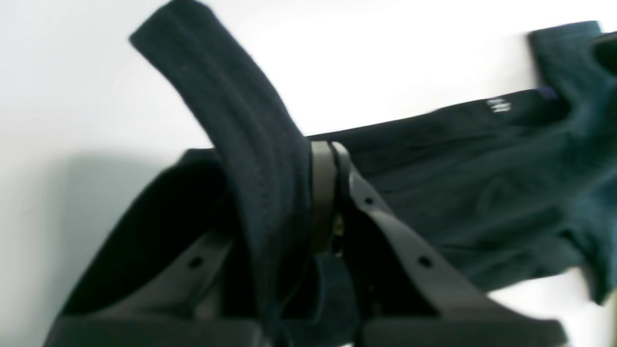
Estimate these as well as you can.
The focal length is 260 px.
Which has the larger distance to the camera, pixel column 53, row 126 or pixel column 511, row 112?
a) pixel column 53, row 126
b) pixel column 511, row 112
b)
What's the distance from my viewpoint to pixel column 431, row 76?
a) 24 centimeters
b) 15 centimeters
a)
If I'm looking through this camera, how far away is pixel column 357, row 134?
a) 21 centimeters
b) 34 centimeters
a)
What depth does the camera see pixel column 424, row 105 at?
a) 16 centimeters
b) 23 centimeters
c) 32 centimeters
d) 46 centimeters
b)
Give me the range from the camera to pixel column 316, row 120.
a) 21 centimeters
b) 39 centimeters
a)
